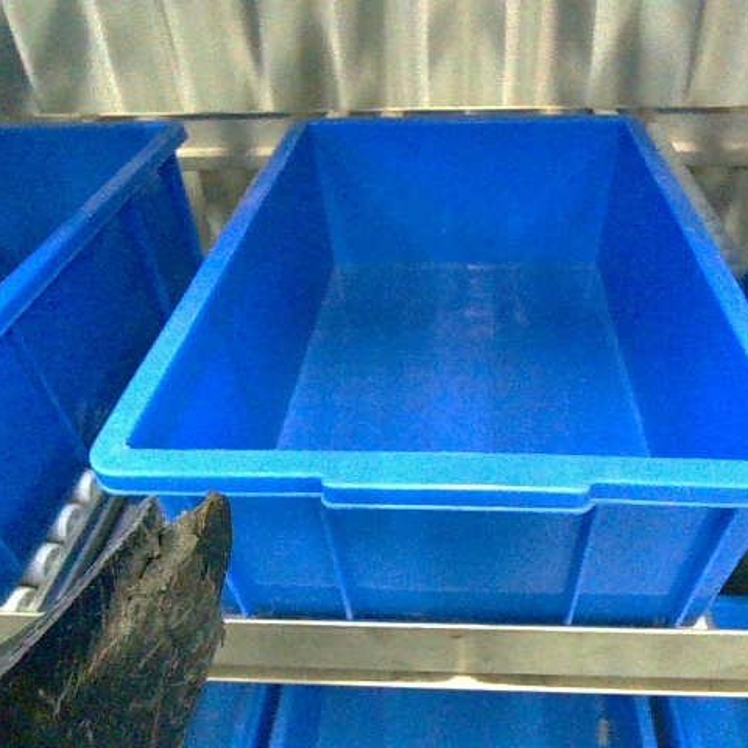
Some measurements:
In gripper terms, how much left/right and up/down until the tool tip points at the metal strip seen at (329, 653), in mm? Just the number. Count right and up as positive.
Answer:
-80, -264
Would the metal strip seen at (329, 653) remain out ahead of the end effector after it moves 76 millimetres forward?
Answer:
Yes
